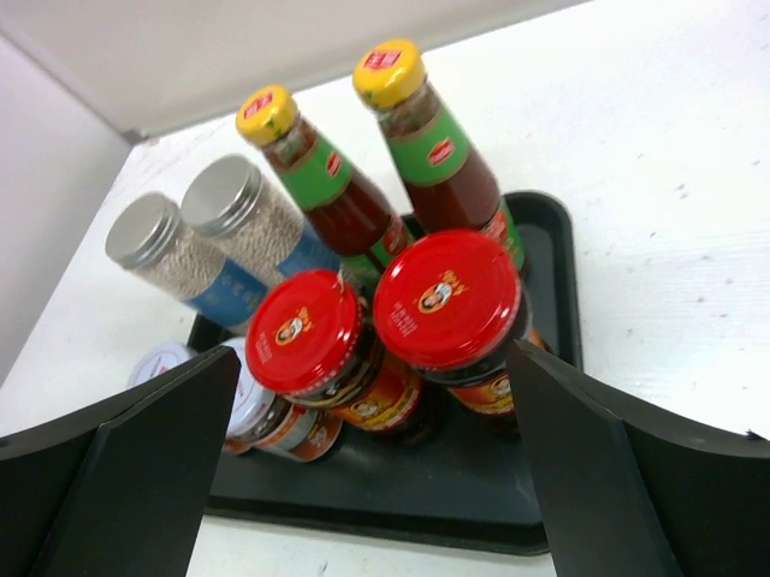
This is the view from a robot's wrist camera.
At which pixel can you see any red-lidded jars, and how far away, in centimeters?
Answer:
(448, 303), 20 cm
